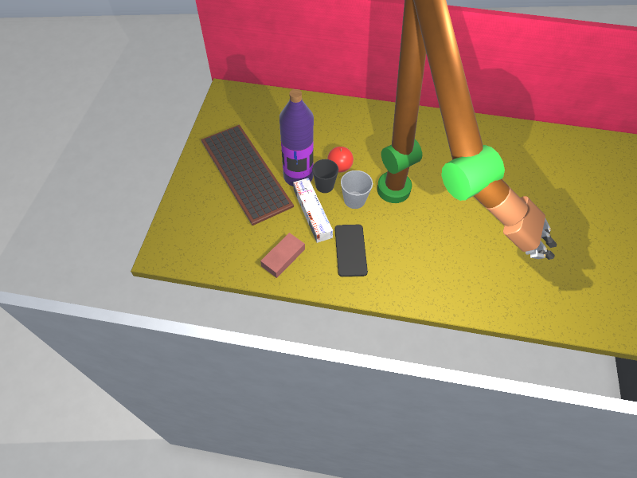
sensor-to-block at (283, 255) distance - 1.30m
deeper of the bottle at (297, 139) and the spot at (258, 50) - The spot at (258, 50)
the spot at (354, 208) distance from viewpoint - 1.42m
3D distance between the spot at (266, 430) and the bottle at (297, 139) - 0.78m
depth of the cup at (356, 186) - 1.44m
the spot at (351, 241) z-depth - 1.35m
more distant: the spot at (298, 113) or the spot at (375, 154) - The spot at (375, 154)
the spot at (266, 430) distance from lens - 1.35m
